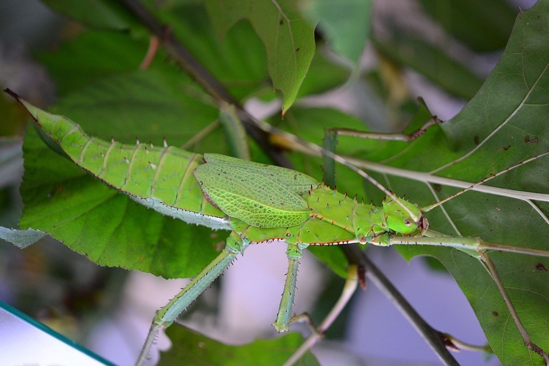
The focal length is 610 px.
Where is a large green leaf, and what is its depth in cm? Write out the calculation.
Location: (103, 205)
Edges: (114, 265), (125, 75)
Size in pixels = sqrt((125 - 114)**2 + (265 - 75)**2) = 190 px
Physical size ~ 6.3 cm
Depth = focal length * physical size / size in pixels = 610 * 6.3 / 190 = 20.2 cm
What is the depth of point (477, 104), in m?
0.194
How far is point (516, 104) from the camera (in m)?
0.185
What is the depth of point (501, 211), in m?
0.191
